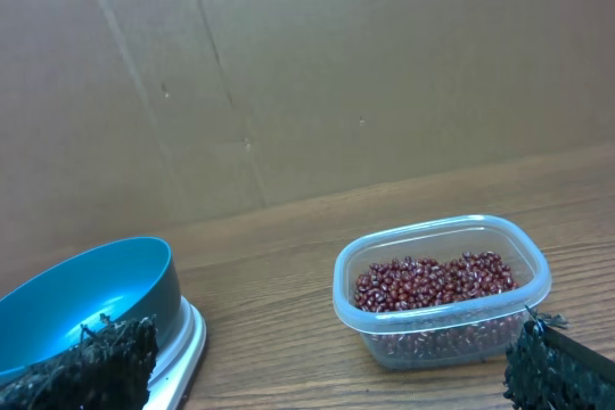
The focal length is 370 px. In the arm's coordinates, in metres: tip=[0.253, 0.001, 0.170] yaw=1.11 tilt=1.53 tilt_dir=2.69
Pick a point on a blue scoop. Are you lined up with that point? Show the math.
Blue scoop: at (117, 283)
Where the gripper would land if it went straight down: below the picture
Error right in the picture ~ -0.271 m
Error up in the picture ~ 0.242 m
Picture right, in the arm's axes = (cos(yaw), sin(yaw)) = (cos(1.11), sin(1.11)) = (0.445, 0.896)
Picture up, in the arm's axes = (-sin(yaw), cos(yaw)) = (-0.896, 0.445)
Move = error right * picture right + error up * picture up = -0.271 * (0.445, 0.896) + 0.242 * (-0.896, 0.445) = (-0.337, -0.135) m
New position = tip + move = (0.253, 0.001) + (-0.337, -0.135) = (-0.084, -0.134) m
Distance to move = sqrt((-0.337)**2 + (-0.135)**2) = 0.363 m
Lined up (within 0.02 m)? 0.363 >= 0.02, so no
